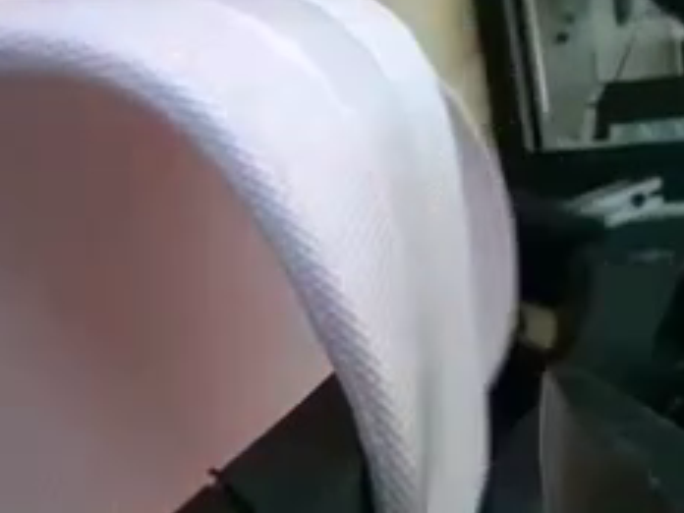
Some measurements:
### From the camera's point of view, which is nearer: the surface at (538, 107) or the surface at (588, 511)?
the surface at (588, 511)

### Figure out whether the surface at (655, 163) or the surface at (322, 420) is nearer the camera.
the surface at (322, 420)

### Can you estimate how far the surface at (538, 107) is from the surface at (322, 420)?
58.0 cm

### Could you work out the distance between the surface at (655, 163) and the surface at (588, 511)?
57.5 cm

